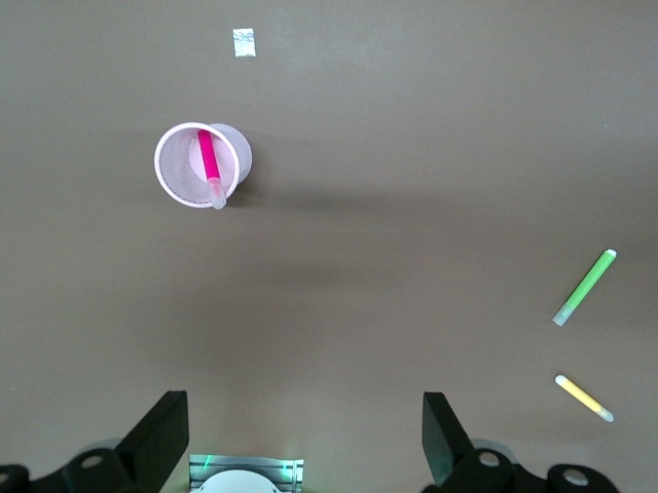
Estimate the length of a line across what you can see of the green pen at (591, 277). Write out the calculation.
Real span ≈ 13.3 cm
Edge pixels: (556, 324), (613, 249)
Span in the image = √((613 - 556)² + (324 - 249)²) = 94 px
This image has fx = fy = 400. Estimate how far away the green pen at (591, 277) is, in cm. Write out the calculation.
Distance = focal length · real span / span in the image = 400 · 13.3 / 94 = 56.6 cm
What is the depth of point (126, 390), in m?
0.637
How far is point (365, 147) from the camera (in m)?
0.514
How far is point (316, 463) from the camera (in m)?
0.695
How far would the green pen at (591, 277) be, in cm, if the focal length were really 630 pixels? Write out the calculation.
Distance = focal length · real span / span in the image = 630 · 13.3 / 94 = 89.1 cm
